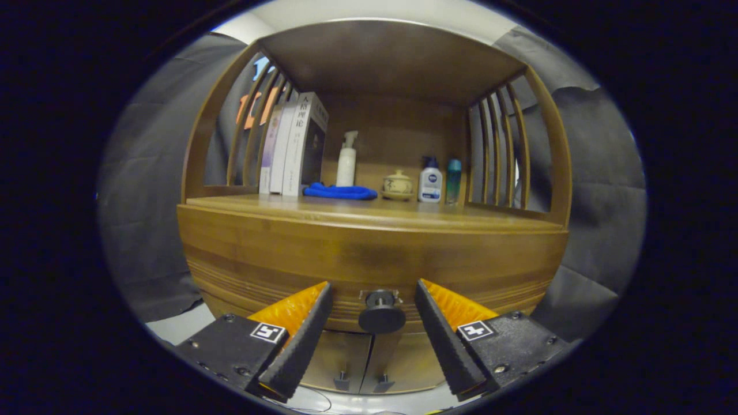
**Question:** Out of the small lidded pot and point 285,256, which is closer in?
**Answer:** point 285,256

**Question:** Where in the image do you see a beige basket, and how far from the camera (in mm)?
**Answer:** not in the image

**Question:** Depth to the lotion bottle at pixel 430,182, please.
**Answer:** 554 mm

